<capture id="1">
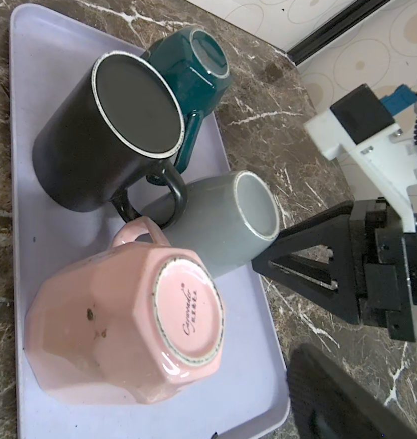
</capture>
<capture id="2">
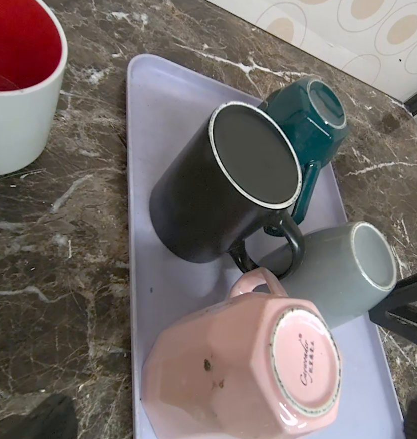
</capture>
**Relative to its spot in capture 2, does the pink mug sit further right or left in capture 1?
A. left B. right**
A. left

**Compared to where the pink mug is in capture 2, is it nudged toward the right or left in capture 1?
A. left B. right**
A. left

